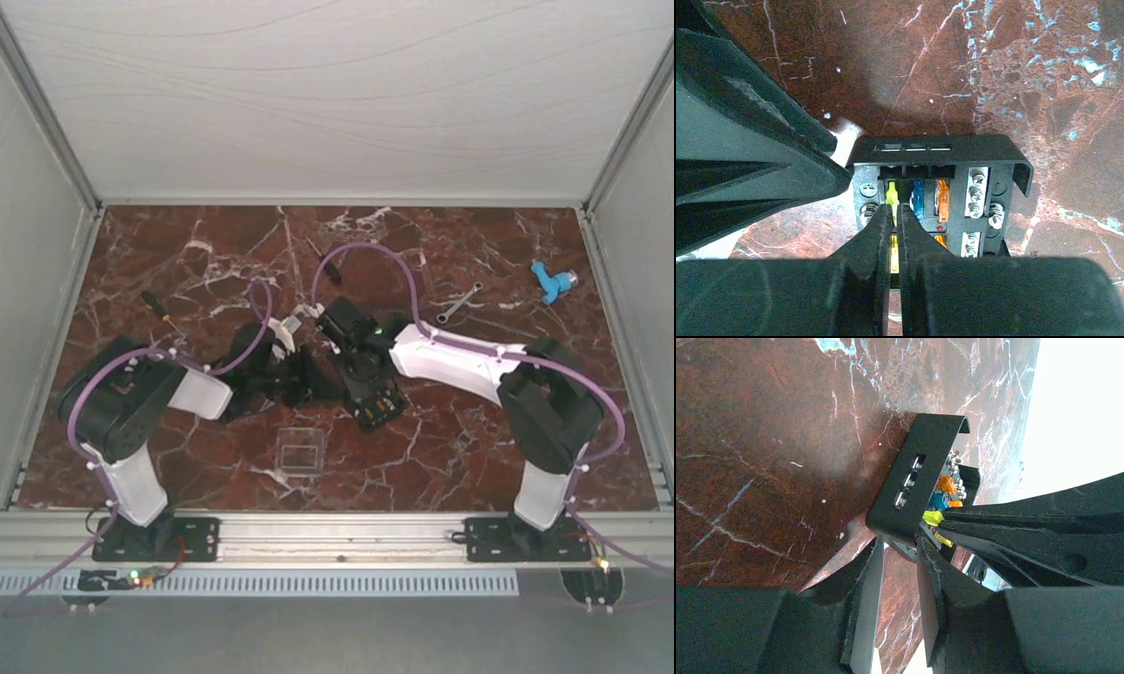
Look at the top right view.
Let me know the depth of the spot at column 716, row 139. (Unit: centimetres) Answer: 8.8
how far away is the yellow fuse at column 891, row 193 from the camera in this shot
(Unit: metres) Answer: 0.149
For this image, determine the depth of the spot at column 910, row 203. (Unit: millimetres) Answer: 154
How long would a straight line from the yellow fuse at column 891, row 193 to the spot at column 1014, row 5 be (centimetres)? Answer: 10.1
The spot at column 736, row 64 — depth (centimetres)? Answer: 10.6
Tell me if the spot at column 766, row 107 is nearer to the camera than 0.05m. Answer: no
